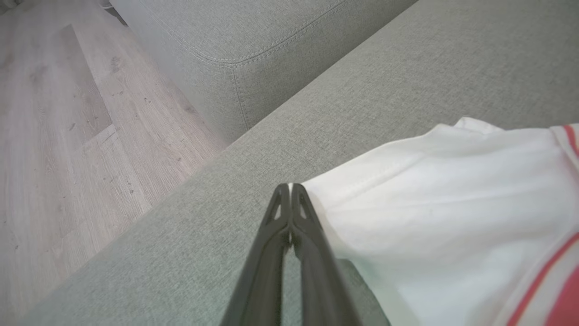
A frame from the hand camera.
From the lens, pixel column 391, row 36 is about 20.8 cm away.
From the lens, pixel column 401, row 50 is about 19.2 cm away.
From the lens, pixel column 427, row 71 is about 16.9 cm away.
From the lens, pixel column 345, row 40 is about 32.5 cm away.
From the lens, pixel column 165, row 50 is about 38.7 cm away.
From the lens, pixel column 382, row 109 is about 16.1 cm away.
